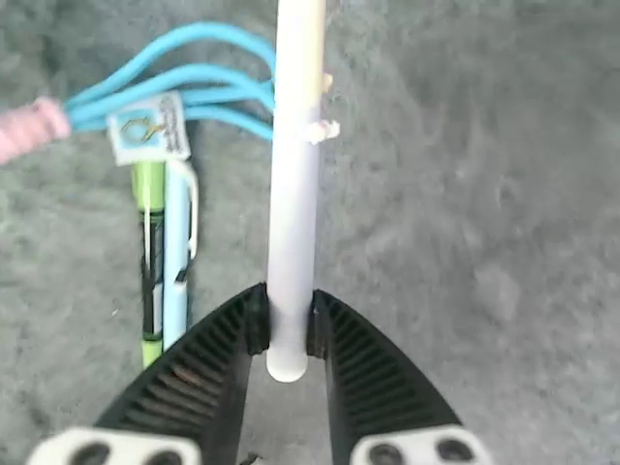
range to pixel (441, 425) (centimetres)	8.1
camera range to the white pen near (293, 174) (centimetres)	11.8
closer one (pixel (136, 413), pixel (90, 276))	pixel (136, 413)
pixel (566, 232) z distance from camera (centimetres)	21.5
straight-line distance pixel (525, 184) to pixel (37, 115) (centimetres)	20.4
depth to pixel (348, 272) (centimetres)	22.2
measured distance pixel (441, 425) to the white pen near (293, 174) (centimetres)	7.0
